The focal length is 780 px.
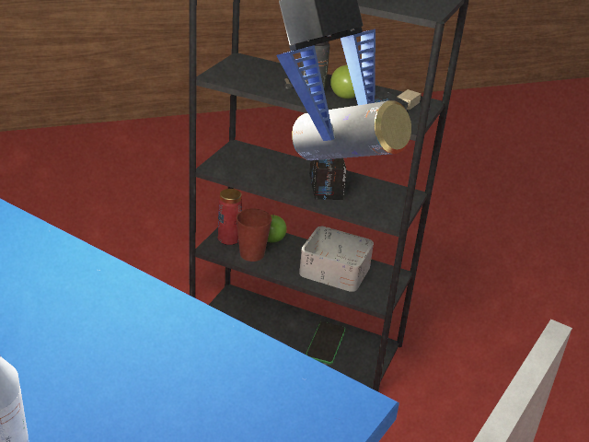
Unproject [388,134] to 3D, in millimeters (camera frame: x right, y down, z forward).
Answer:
(93, -85, 767)

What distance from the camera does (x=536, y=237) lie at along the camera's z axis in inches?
104.37

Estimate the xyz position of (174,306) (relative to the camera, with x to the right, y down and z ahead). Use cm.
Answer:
(-15.0, 10.6, 96.9)

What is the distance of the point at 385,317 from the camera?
1838mm

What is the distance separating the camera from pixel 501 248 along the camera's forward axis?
2.578 meters

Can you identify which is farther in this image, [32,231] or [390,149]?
[32,231]

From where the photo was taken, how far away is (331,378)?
2.892 ft

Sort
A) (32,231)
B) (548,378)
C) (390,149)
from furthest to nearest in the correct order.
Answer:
1. (32,231)
2. (390,149)
3. (548,378)

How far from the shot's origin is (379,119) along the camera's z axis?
0.760 metres

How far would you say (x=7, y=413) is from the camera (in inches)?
28.04

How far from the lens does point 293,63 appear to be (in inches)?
30.07

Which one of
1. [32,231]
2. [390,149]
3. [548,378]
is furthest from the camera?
[32,231]

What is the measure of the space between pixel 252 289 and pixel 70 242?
4.108 feet

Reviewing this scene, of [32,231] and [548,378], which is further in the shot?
[32,231]

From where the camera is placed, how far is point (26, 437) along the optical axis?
754 millimetres

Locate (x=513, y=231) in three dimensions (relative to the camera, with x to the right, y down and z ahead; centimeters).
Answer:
(75.1, 3.6, 267.0)

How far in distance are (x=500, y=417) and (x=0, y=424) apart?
1.455 ft

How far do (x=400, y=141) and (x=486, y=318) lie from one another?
1.591 m

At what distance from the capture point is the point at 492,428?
0.598 m

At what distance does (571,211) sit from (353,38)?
2.215m

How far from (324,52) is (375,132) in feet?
3.077

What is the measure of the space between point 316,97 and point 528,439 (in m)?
0.395

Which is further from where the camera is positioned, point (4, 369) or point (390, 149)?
point (390, 149)
